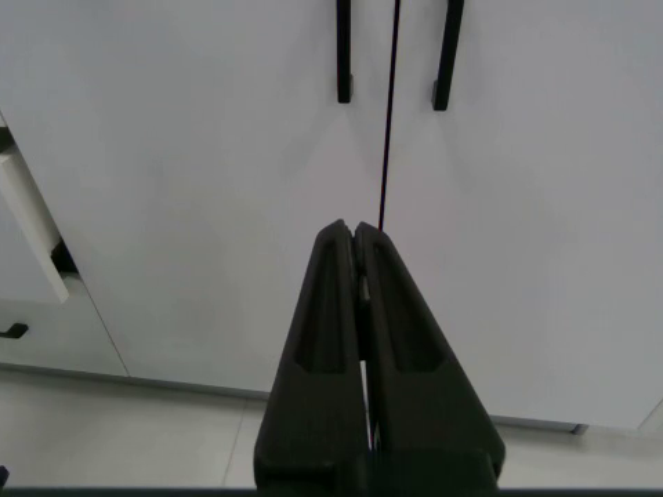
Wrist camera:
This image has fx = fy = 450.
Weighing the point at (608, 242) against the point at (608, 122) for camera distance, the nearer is the point at (608, 122).
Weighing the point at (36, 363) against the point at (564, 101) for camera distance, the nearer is the point at (564, 101).
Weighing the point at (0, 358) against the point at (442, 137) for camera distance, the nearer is the point at (442, 137).
